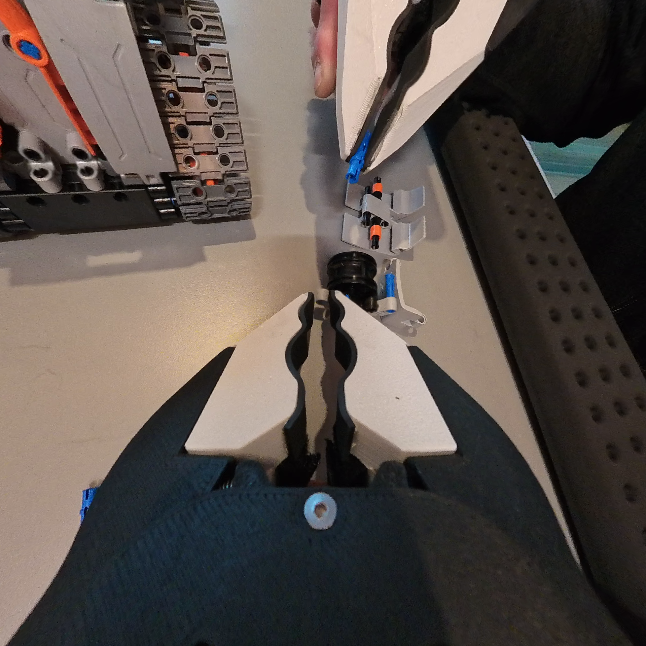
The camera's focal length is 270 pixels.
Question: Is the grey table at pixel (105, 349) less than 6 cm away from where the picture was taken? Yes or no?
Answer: no

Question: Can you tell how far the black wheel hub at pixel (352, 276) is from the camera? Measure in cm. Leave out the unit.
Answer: 14.1

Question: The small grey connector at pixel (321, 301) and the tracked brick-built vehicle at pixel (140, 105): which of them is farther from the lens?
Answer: small grey connector

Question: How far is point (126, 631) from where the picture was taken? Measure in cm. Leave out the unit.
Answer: 3.7

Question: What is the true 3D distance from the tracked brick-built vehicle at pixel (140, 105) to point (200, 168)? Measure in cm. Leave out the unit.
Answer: 3.8

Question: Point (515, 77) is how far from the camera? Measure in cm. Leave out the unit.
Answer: 23.2

